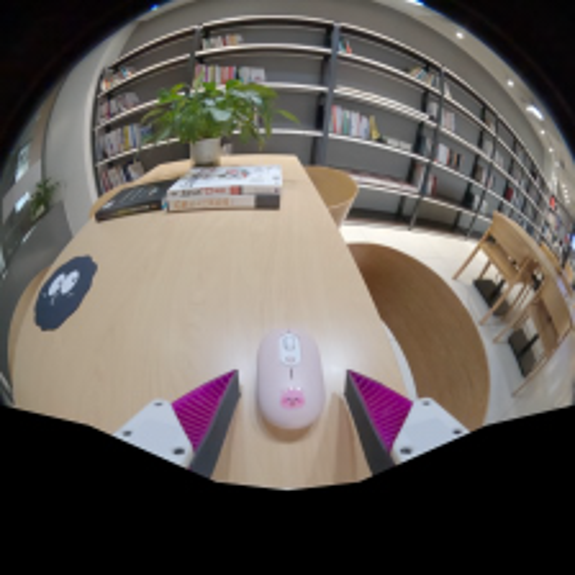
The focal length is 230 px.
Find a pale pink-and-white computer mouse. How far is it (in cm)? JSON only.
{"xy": [291, 376], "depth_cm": 17.2}
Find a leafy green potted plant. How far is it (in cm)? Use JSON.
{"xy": [204, 114], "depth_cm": 41.5}
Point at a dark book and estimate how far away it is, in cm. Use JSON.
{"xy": [145, 198], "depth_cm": 45.1}
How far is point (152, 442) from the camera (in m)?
0.06
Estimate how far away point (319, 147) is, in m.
1.56
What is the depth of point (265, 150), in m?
1.78
